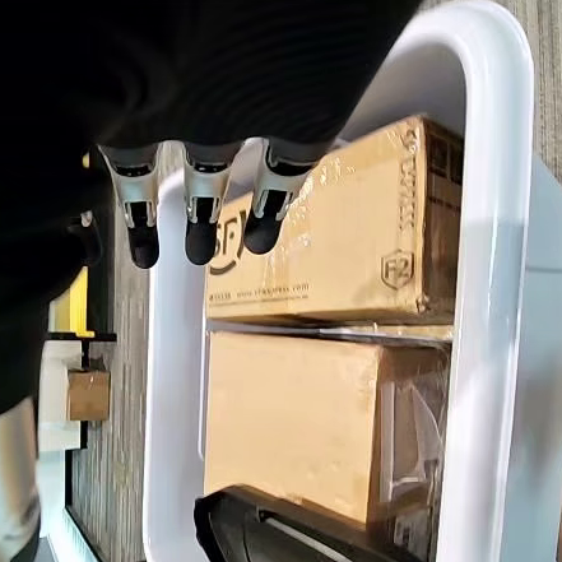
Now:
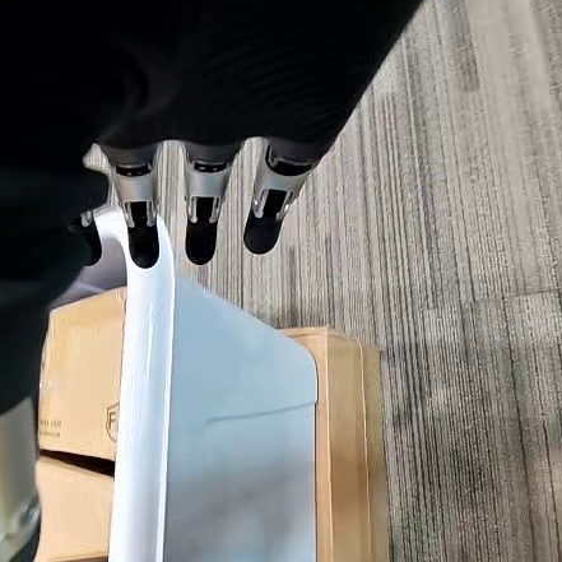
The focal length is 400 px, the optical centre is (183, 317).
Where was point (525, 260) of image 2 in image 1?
out of view
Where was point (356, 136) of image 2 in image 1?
out of view
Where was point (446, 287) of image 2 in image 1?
out of view
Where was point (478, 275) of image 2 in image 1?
out of view
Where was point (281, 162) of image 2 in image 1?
on the gripper
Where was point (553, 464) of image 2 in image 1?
out of view
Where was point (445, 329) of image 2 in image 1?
out of view
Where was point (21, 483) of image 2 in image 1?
on the gripper
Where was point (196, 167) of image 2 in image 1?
on the gripper
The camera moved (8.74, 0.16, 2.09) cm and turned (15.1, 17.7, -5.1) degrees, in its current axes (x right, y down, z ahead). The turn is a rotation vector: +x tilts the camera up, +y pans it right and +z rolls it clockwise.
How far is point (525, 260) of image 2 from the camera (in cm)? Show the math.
Same point in image 1: out of view, so can't triangulate
Estimated depth ≈ 46.9 cm
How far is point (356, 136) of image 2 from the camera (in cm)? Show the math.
Same point in image 1: out of view, so can't triangulate
Estimated depth ≈ 61.8 cm
